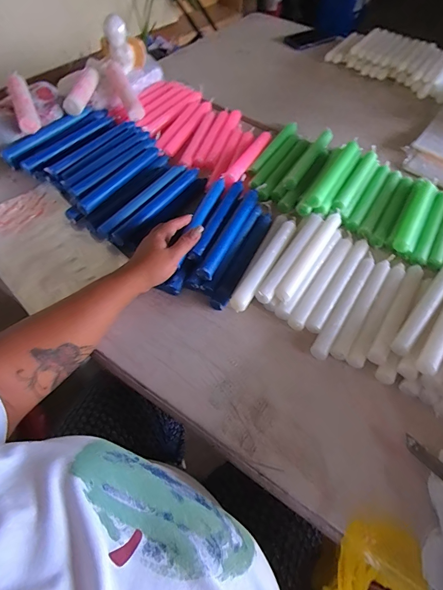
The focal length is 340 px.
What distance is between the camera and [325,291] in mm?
490

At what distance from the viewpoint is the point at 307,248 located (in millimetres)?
518

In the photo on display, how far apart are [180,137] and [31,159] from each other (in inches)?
11.15

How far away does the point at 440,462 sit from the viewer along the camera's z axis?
36.7 cm

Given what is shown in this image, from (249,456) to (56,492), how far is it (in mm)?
211

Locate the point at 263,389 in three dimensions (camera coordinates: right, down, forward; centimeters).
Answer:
(5.2, 11.7, 42.2)

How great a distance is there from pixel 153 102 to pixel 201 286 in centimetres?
51.5

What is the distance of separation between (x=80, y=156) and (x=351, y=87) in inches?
28.49

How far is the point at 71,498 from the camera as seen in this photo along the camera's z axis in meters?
0.238

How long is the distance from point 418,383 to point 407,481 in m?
0.113

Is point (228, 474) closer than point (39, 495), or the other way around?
point (39, 495)

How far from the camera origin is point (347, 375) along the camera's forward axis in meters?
0.433

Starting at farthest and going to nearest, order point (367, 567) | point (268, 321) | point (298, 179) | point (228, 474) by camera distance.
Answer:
1. point (298, 179)
2. point (228, 474)
3. point (268, 321)
4. point (367, 567)

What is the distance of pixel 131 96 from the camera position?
70.6 cm

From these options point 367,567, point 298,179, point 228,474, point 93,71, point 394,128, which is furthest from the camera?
point 394,128

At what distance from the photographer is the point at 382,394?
421 mm

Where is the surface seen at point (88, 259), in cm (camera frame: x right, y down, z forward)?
(-19.9, -5.3, 50.8)

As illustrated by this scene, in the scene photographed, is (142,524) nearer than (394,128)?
Yes

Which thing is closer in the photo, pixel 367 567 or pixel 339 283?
pixel 367 567

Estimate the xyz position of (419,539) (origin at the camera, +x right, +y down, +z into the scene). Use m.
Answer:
(0.199, 0.246, 0.341)

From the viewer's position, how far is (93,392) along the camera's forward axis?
56.9 cm

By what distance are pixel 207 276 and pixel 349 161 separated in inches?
14.75

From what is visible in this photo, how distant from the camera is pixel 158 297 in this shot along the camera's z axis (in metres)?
0.489
